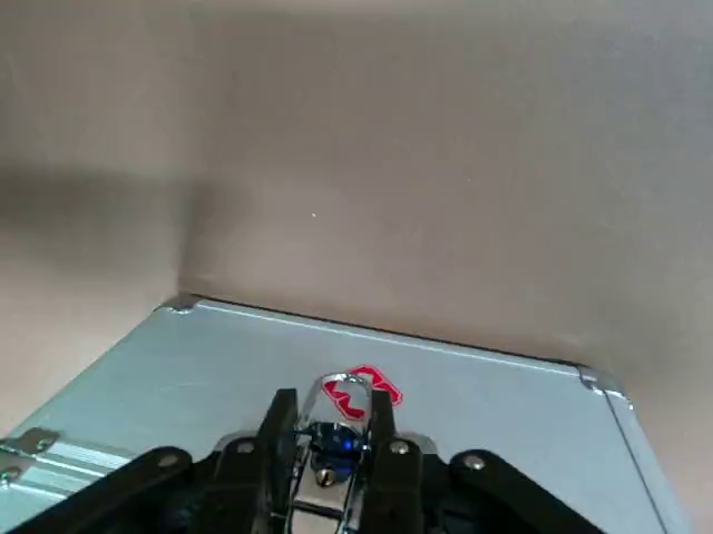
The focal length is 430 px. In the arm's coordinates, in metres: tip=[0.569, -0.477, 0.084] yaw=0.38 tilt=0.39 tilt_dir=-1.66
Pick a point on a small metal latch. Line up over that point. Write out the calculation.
Small metal latch: at (333, 414)
Spot straight below the gripper: (335, 413)
Gap right in the image: about -0.005 m
Gap up in the image: about -0.016 m
Image right, in the arm's axes = (cos(yaw), sin(yaw)) = (cos(0.38), sin(0.38)) = (0.929, 0.371)
Image up, in the arm's axes = (-sin(yaw), cos(yaw)) = (-0.371, 0.929)
Move = gap right * image right + gap up * image up = -0.005 * (0.929, 0.371) + (-0.016) * (-0.371, 0.929) = (0.001, -0.017) m
New position = tip + move = (0.569, -0.477) + (0.001, -0.017) = (0.570, -0.494) m
Length of the move = sqrt(0.001^2 + (-0.017)^2) = 0.017 m
Lined up before the move (within 0.02 m)? 0.017 < 0.02, so yes
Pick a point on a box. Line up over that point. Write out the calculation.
Box: at (468, 389)
Spot straight below the gripper: (335, 413)
Gap right in the image: about 0.051 m
Gap up in the image: about -0.024 m, ignoring height (the point only appears above the landing spot because of the viewpoint)
Image right, in the arm's axes = (cos(yaw), sin(yaw)) = (cos(0.38), sin(0.38)) = (0.929, 0.371)
Image up, in the arm's axes = (-sin(yaw), cos(yaw)) = (-0.371, 0.929)
Move = gap right * image right + gap up * image up = 0.051 * (0.929, 0.371) + (-0.024) * (-0.371, 0.929) = (0.056, -0.003) m
New position = tip + move = (0.569, -0.477) + (0.056, -0.003) = (0.625, -0.480) m
Length of the move = sqrt(0.056^2 + (-0.003)^2) = 0.056 m
Lined up before the move (within 0.02 m)? 0.056 >= 0.02, so no
